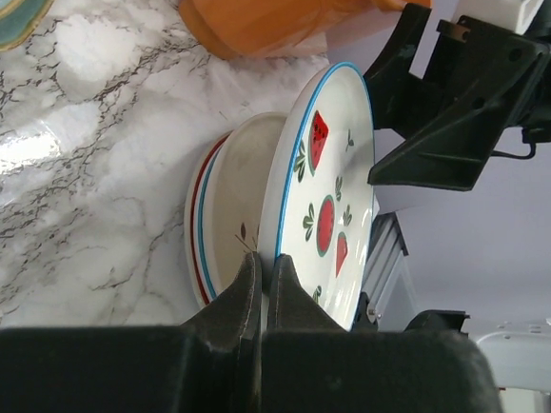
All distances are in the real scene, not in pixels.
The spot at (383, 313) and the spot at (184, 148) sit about 43 cm from each other.
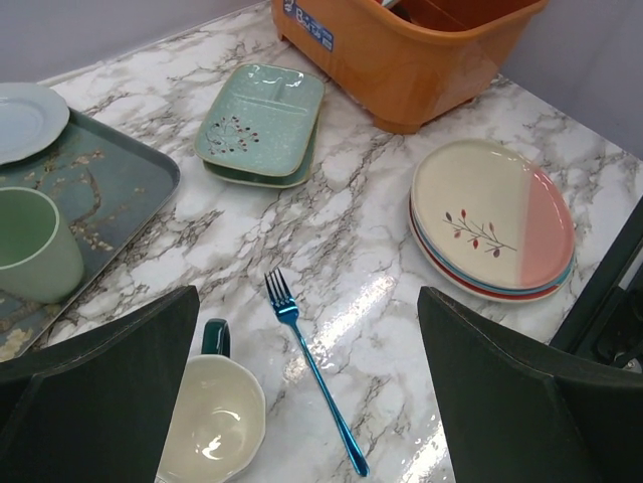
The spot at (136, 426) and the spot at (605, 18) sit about 77 cm from each other.
